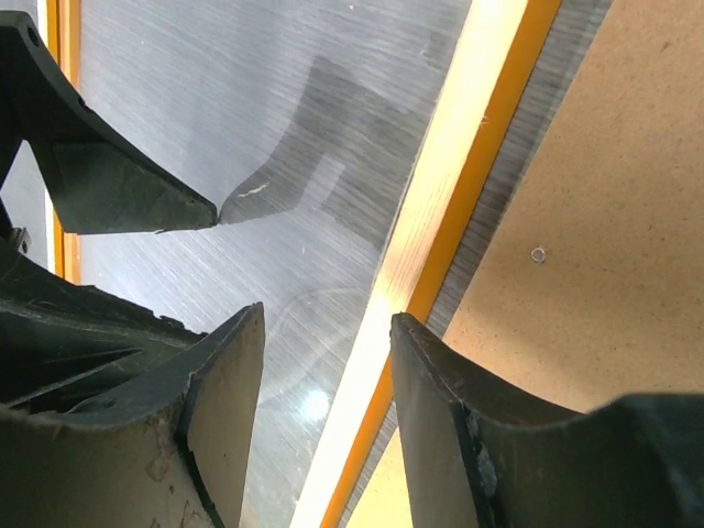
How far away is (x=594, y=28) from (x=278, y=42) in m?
0.12

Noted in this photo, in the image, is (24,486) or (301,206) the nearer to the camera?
(24,486)

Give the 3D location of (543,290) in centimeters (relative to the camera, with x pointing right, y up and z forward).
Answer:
(5.8, -0.8, 14.6)

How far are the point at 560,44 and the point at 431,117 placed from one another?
44 millimetres

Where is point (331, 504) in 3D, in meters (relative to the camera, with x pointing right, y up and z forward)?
(-0.010, -0.113, 0.223)

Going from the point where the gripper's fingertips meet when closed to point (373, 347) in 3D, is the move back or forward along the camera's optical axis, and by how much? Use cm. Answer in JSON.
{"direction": "forward", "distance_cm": 3.1}

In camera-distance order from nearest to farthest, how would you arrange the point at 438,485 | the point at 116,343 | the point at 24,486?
the point at 24,486
the point at 438,485
the point at 116,343

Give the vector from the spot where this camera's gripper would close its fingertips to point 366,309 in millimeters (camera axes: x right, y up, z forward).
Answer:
(15, 0, 30)

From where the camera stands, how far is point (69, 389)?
16.1 centimetres

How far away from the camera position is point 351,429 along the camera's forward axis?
0.647 ft

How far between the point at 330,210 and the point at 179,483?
0.14 meters

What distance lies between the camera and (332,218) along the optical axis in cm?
20.0

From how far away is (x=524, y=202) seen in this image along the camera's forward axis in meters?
0.14

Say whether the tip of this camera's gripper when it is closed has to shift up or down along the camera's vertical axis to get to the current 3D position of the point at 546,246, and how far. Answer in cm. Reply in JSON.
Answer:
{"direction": "up", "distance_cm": 2.2}

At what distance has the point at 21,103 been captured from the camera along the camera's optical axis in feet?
0.62

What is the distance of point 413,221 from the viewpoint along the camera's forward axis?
15.8cm

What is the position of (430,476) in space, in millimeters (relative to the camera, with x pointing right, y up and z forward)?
(14, -39, 87)

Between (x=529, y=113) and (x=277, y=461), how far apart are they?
21.7 cm

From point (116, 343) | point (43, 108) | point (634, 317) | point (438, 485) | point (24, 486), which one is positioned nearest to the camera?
point (24, 486)

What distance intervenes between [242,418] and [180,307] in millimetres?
204

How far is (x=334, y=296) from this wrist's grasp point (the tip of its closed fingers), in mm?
59

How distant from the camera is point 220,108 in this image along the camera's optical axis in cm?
23.4

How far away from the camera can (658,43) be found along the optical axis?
117mm

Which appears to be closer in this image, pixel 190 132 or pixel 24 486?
pixel 24 486

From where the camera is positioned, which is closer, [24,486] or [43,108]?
[24,486]

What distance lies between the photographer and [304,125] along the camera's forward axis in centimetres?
20.0

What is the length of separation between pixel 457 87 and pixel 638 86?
0.05m
